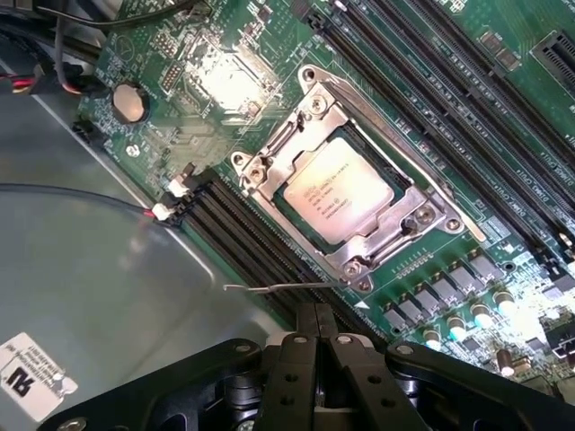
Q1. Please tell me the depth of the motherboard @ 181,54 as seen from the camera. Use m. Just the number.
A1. 0.18

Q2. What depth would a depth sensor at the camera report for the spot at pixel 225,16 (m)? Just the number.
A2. 0.16

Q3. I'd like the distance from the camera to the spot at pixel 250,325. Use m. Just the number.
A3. 0.22

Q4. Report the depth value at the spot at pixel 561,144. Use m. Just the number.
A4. 0.14

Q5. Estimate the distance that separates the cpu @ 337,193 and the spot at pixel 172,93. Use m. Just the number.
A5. 0.10

